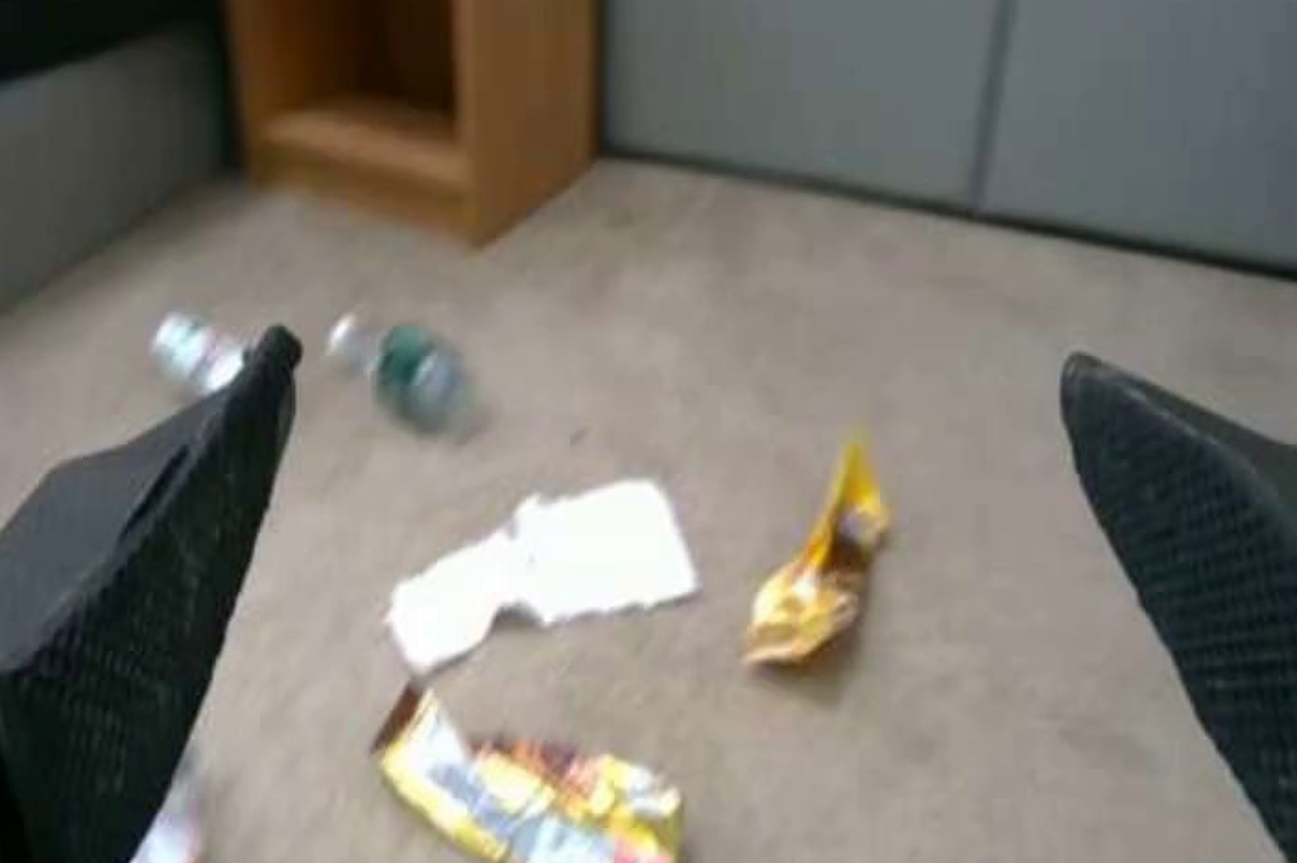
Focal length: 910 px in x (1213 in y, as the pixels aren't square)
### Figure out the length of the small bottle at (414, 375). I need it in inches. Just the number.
6.4

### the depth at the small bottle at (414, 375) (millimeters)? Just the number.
782

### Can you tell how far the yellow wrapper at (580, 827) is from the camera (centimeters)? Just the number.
49.1

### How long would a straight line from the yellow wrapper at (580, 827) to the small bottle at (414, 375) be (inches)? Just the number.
15.0

